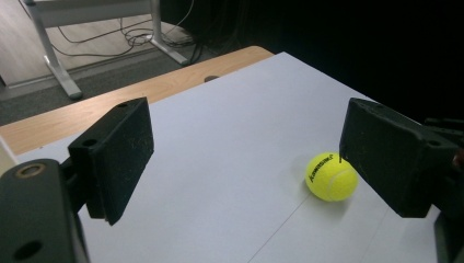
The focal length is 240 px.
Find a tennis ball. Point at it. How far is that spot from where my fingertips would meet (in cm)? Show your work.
Where the fingertips would meet: pixel (242, 121), depth ≈ 10.8 cm
Tennis ball: pixel (331, 178), depth ≈ 30.1 cm
Ahead = object depth − fingertip depth = 30.1 − 10.8 = 19.3 cm
Right of the fingertips ≈ 12.1 cm
Down from the fingertips ≈ 6.4 cm
Straight-line distance = √(ahead² + right² + down²) = √(19.3² + 12.1² + 6.4²) = 23.7 cm
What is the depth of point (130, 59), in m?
1.814
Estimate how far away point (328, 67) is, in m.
1.269
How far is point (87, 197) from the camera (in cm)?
7.1
